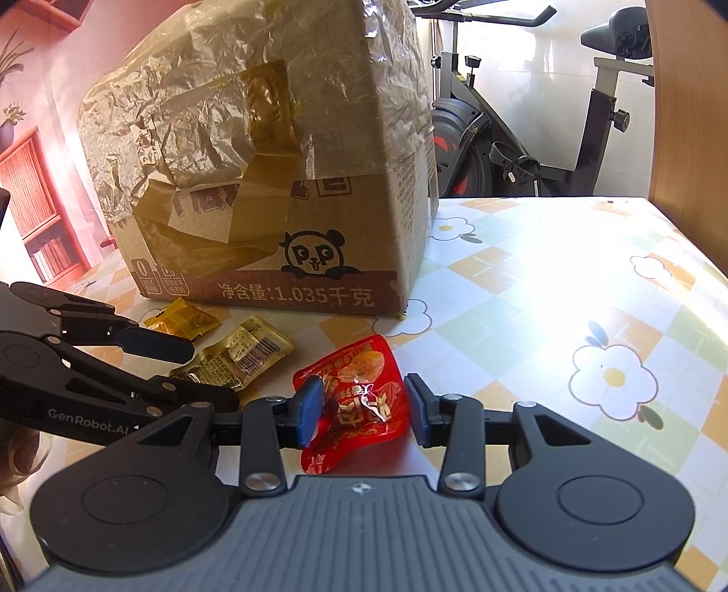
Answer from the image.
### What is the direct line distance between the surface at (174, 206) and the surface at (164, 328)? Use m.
It's about 0.093 metres.

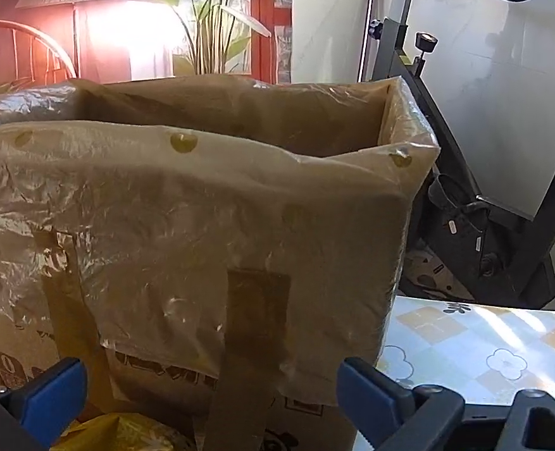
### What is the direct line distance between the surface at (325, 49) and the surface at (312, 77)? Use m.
It's about 0.108 metres.

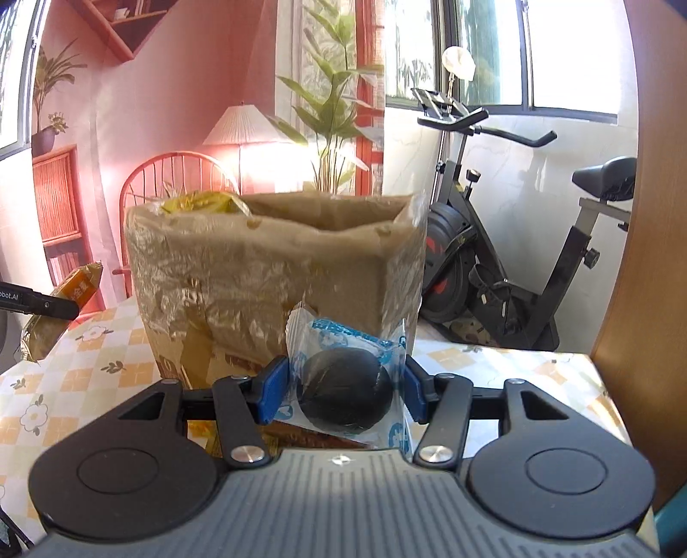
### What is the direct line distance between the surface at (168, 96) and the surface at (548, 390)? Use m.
It's about 1.115 metres.

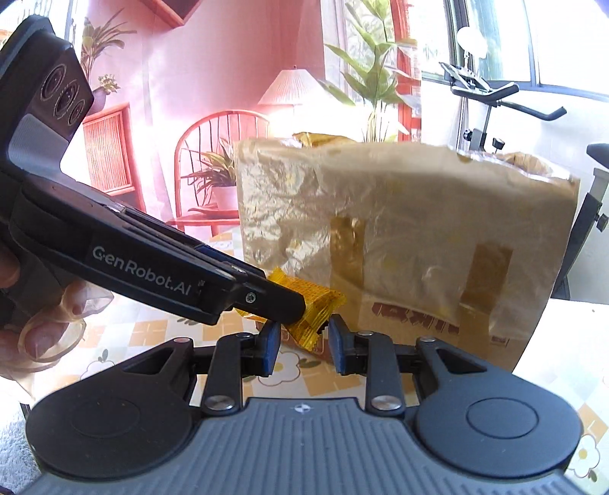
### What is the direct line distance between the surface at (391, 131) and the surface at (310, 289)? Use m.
It's about 0.964 metres.

